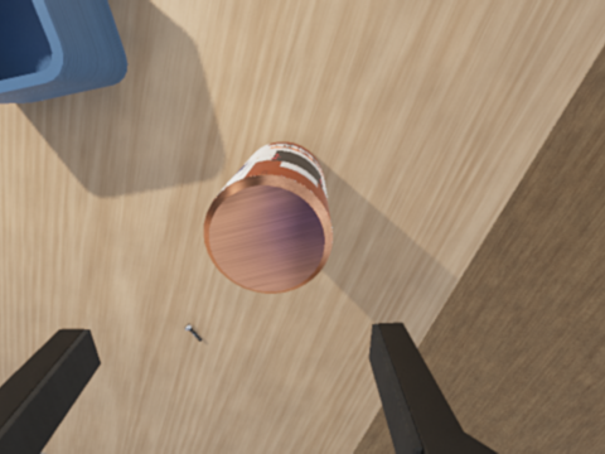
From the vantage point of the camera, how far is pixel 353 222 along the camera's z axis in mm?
290

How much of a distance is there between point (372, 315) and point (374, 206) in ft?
0.373

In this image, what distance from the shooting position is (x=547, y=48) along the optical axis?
23.8 cm

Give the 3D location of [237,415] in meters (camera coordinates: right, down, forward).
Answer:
(-0.076, 0.219, 0.384)

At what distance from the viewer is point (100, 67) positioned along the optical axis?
21.6 centimetres

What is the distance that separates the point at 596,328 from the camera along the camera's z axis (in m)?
1.298

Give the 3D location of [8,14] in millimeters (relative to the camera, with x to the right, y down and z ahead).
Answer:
(-210, -151, 233)

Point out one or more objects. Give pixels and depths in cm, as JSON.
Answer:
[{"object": "bolt", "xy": [193, 332], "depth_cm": 33.3}, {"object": "bin", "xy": [4, 49], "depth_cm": 24.1}, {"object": "can", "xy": [271, 221], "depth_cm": 16.0}]

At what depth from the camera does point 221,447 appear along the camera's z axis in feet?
1.330

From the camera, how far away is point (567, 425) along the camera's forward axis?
1.499 metres

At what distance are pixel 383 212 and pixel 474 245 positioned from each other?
8.8 cm

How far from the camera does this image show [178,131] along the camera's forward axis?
0.264 m

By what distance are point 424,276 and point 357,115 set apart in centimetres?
15.9

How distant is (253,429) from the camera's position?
0.392m

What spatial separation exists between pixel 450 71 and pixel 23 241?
394 mm
